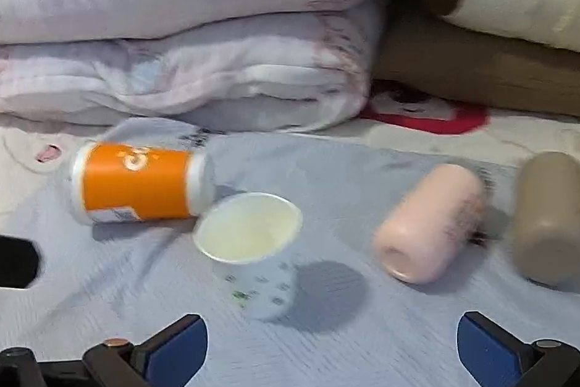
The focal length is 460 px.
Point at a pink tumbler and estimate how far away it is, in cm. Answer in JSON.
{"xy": [424, 232], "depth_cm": 35.3}
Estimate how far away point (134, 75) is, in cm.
55.0
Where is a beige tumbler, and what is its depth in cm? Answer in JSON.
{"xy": [554, 226], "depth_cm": 33.8}
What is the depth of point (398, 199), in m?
0.459
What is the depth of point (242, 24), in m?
0.514
